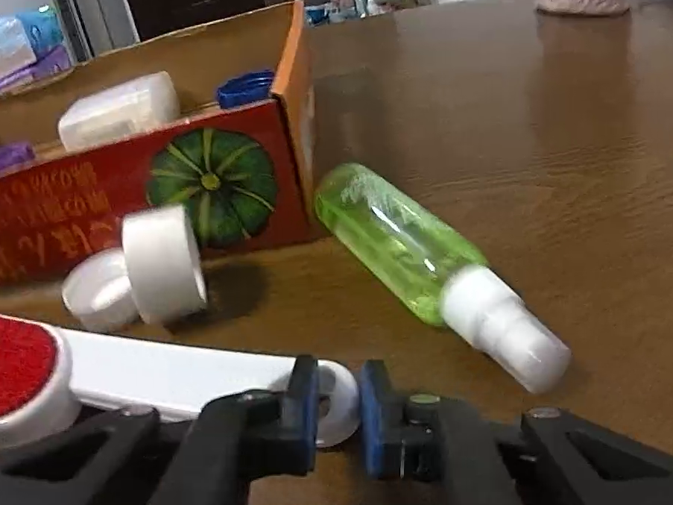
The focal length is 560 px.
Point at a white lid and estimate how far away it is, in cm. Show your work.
Location: (482, 307)
Endpoints: (486, 352), (524, 305)
Size in the image = sqrt((524 - 486)^2 + (352 - 305)^2) = 60 px
True size: about 1.8 cm
Depth = focal length * true size / size in the image = 560 * 1.8 / 60 = 16.8 cm
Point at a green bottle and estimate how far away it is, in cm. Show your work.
Location: (416, 253)
Endpoints: (411, 310), (473, 245)
Size in the image = sqrt((473 - 411)^2 + (310 - 245)^2) = 90 px
True size: about 3.1 cm
Depth = focal length * true size / size in the image = 560 * 3.1 / 90 = 19.3 cm
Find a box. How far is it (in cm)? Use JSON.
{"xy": [238, 165], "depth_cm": 23.0}
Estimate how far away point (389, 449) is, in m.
0.092
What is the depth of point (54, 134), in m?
0.448
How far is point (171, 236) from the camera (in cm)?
20.4
